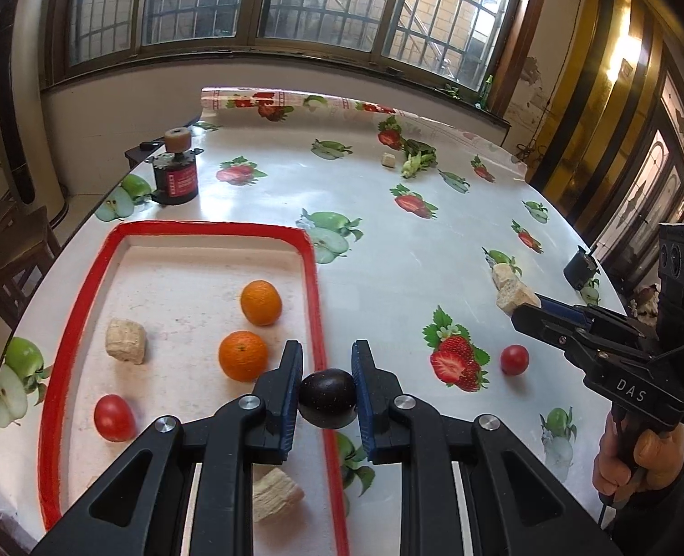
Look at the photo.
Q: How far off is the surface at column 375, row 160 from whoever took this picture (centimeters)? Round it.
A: 50 cm
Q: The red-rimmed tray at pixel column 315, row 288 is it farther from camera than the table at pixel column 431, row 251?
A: no
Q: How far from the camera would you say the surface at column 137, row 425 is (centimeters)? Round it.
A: 14 cm
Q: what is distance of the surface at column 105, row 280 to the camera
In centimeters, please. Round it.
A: 19 cm
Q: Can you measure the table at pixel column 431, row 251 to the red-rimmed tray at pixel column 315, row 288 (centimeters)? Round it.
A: 19 cm
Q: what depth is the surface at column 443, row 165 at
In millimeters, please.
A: 581 mm
